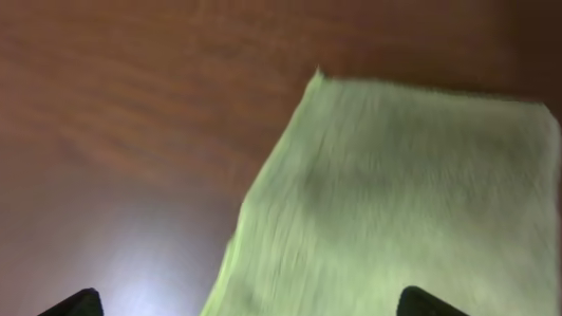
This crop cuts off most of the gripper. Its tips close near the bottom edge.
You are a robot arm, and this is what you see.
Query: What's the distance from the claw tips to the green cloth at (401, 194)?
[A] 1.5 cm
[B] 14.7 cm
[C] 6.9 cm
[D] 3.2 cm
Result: B
